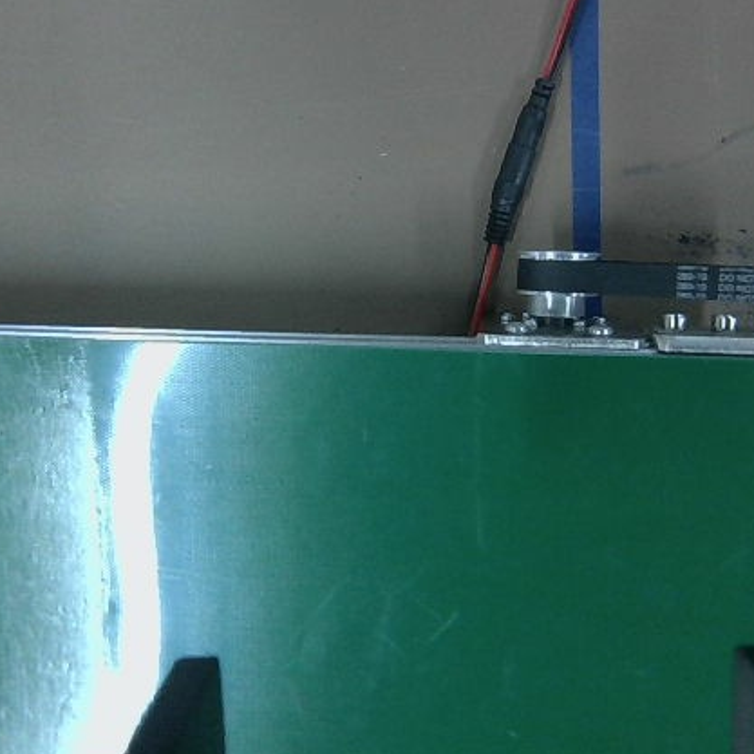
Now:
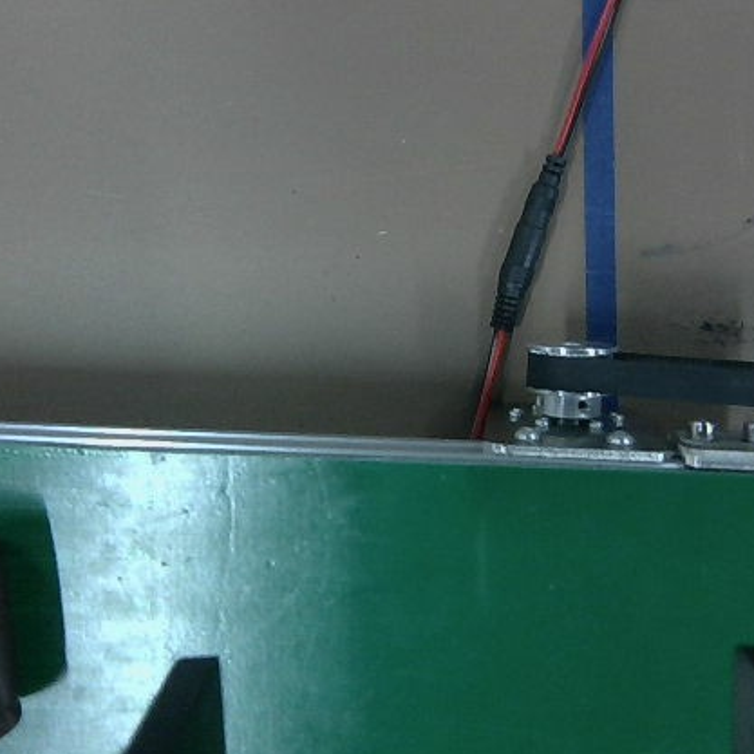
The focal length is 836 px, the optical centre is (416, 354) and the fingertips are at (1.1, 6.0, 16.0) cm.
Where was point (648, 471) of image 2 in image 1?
[624, 355]
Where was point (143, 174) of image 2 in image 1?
[159, 101]
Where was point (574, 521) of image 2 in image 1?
[557, 403]
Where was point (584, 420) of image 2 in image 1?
[569, 319]
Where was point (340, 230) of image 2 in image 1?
[344, 153]
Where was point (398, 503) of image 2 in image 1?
[393, 390]
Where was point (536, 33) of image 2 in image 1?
out of view
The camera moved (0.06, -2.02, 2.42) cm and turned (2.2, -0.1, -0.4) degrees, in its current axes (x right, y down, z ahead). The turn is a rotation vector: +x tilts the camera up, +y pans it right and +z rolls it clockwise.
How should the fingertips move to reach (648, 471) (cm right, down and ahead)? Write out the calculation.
Match in image 1: (624, 355)
Lens distortion: small
Without the rotation = (624, 355) rotated by (-2.2, 0.1, 0.4) degrees = (626, 389)
Shift in y = 389 - 471 = -82 px
Pixels from centre = 389 - 354 = 35 px
Depth = (focal length * move down - pixels from centre * move ahead) / shift = (836 * (-2.02) - 35 * 2.42) / (-82) = (-1688.72 - 84.7) / (-82) = -1773.42 / (-82) = 21.6 cm
Right of the camera = (x - centre x) * depth / focal length = (648 - 416) * 21.6 / 836 = 6.0 cm
Down from the camera = (y - centre y) * depth / focal length = (471 - 354) * 21.6 / 836 = 3.0 cm
From the fingertips = (right, down, depth) - fingertips = (6.0, 3.0, 21.6) - (1.1, 6.0, 16.0) = (4.9, -3.0, 5.6) cm
Would closing now pinch that exact spot? no
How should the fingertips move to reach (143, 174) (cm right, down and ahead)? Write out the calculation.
Match in image 1: (159, 101)
Lens distortion: small
Without the rotation = (159, 101) rotated by (-2.2, 0.1, 0.4) degrees = (165, 134)
Shift in y = 134 - 174 = -40 px
Pixels from centre = 134 - 354 = -220 px
Depth = (focal length * move down - pixels from centre * move ahead) / shift = (836 * (-2.02) - (-220) * 2.42) / (-40) = (-1688.72 - (-532.4)) / (-40) = -1156.32 / (-40) = 28.9 cm
Right of the camera = (x - centre x) * depth / focal length = (143 - 416) * 28.9 / 836 = -9.4 cm
Down from the camera = (y - centre y) * depth / focal length = (174 - 354) * 28.9 / 836 = -6.2 cm
From the fingertips = (right, down, depth) - fingertips = (-9.4, -6.2, 28.9) - (1.1, 6.0, 16.0) = (-10.5, -12.2, 12.9) cm
Would closing now pinch that exact spot? no
